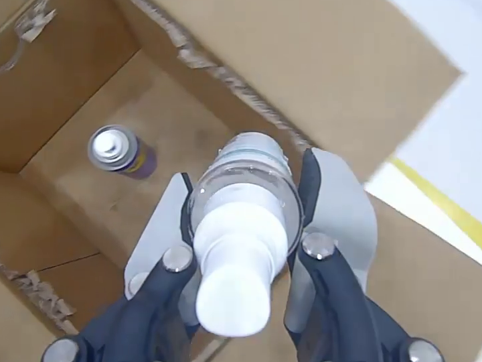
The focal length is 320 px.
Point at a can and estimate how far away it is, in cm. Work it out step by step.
Location: (116, 150)
Opposite edges: (117, 172), (129, 130)
Span in pixels = sqrt((129 - 117)**2 + (172 - 130)**2) = 44 px
True span ~ 4.1 cm
Depth = focal length * true span / span in pixels = 320 * 4.1 / 44 = 29.8 cm
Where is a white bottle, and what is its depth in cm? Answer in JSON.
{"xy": [244, 204], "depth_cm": 9.0}
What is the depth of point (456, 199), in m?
1.017
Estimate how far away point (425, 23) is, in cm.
110.1
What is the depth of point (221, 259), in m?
0.076
